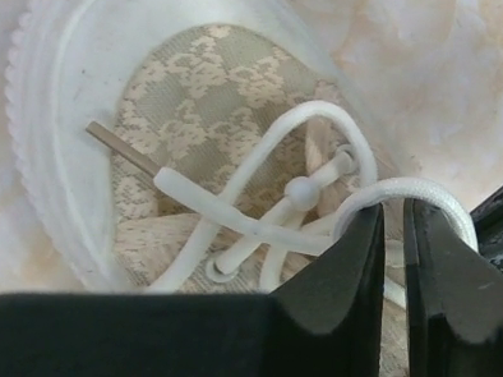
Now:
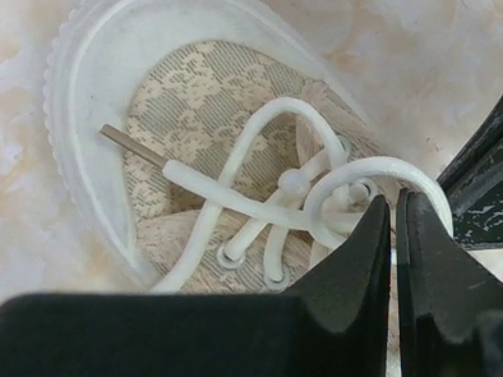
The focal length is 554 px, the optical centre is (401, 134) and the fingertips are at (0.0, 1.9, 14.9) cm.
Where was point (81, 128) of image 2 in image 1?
[64, 106]
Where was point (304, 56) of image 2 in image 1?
[318, 56]
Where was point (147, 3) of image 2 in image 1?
out of view
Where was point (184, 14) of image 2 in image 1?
out of view
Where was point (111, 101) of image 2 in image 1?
[106, 79]
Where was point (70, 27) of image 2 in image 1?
out of view
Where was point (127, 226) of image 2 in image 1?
[104, 227]
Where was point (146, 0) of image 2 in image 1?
out of view
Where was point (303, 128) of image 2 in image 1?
[325, 134]
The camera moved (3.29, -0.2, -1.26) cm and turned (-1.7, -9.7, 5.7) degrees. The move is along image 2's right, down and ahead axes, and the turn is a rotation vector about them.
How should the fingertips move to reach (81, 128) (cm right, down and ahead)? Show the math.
Same point in image 1: (64, 106)
Lens distortion: small
Without the rotation = (64, 106) rotated by (1.7, 9.7, -5.7) degrees = (179, 119)
Disparity in x = 179 - 81 = 98 px
Pixels from centre = 179 - 401 = -222 px
Depth = (focal length * move right - pixels from centre * move ahead) / disparity = (554 * 3.29 - (-222) * (-1.26)) / 98 = (1822.66 - 279.72) / 98 = 1542.94 / 98 = 15.7 cm
Right of the camera = (x - centre x) * depth / focal length = (81 - 401) * 15.7 / 554 = -9.1 cm
Down from the camera = (y - centre y) * depth / focal length = (128 - 134) * 15.7 / 554 = -0.2 cm
Offset = (right, down, depth) - fingertips = (-9.1, -0.2, 15.7) - (0.0, 1.9, 14.9) = (-9.1, -2.1, 0.8) cm
Would closing now pinch that exact spot? no
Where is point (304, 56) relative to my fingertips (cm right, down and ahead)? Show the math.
Same point in image 1: (318, 56)
Lens distortion: small
Without the rotation = (318, 56) rotated by (1.7, 9.7, -5.7) degrees = (404, 44)
Disparity in x = 404 - 304 = 100 px
Pixels from centre = 404 - 401 = 3 px
Depth = (focal length * move right - pixels from centre * move ahead) / disparity = (554 * 3.29 - 3 * (-1.26)) / 100 = (1822.66 - (-3.78)) / 100 = 1826.44 / 100 = 18.3 cm
Right of the camera = (x - centre x) * depth / focal length = (304 - 401) * 18.3 / 554 = -3.2 cm
Down from the camera = (y - centre y) * depth / focal length = (56 - 134) * 18.3 / 554 = -2.6 cm
Offset = (right, down, depth) - fingertips = (-3.2, -2.6, 18.3) - (0.0, 1.9, 14.9) = (-3.2, -4.5, 3.4) cm
Would closing now pinch that exact spot? no
